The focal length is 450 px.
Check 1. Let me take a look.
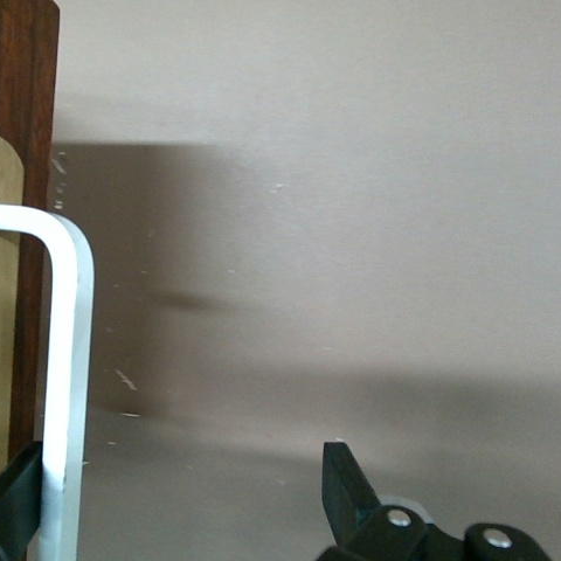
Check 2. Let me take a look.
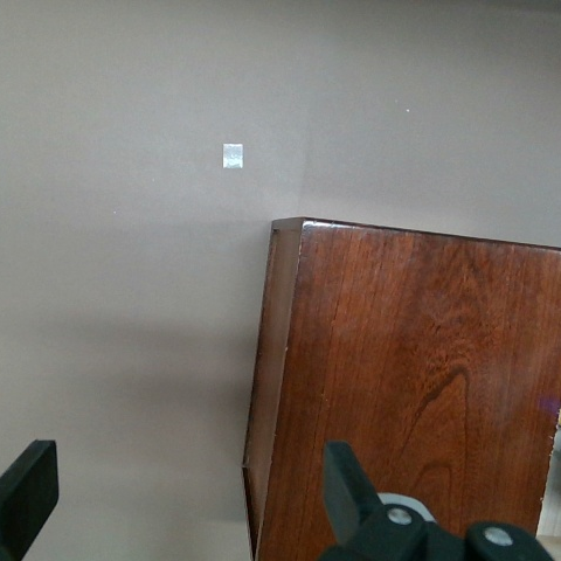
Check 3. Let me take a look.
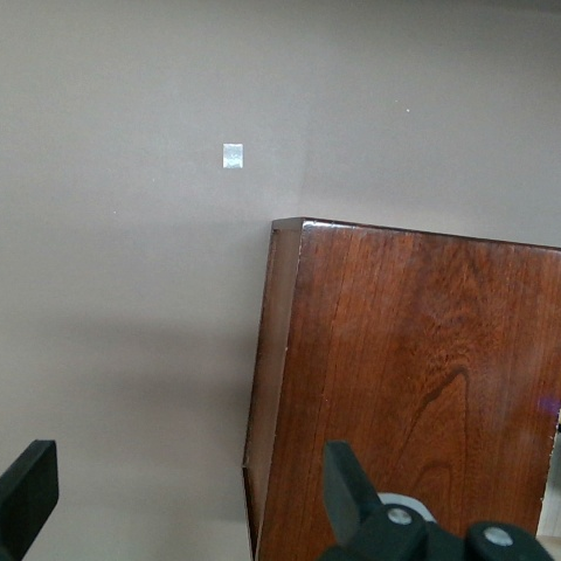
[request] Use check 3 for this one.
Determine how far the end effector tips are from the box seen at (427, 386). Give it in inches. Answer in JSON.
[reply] {"answer_in": 11.9}
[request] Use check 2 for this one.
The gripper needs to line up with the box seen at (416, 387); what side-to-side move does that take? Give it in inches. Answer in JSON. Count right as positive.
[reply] {"right_in": 7.2}
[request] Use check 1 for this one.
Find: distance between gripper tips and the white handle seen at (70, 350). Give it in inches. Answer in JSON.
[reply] {"answer_in": 2.5}
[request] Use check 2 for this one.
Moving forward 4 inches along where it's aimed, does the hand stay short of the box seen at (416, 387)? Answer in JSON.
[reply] {"answer": true}
